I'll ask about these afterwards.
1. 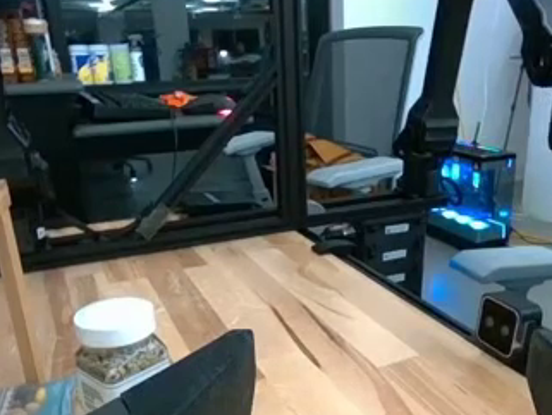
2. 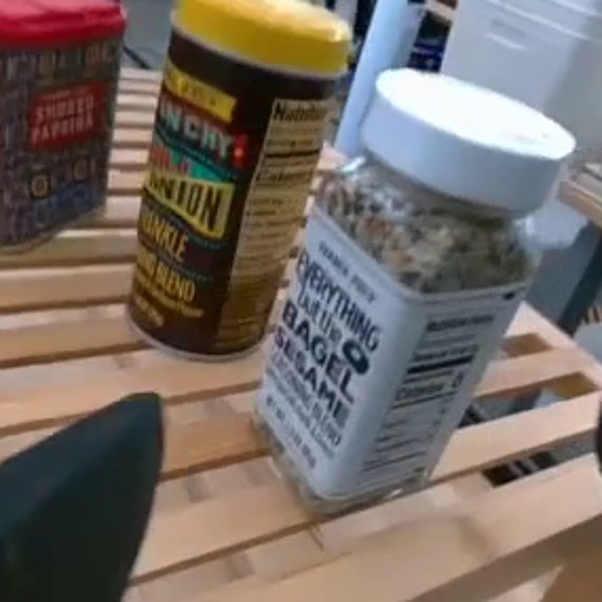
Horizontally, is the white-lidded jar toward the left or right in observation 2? right
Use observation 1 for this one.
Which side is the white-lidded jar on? left
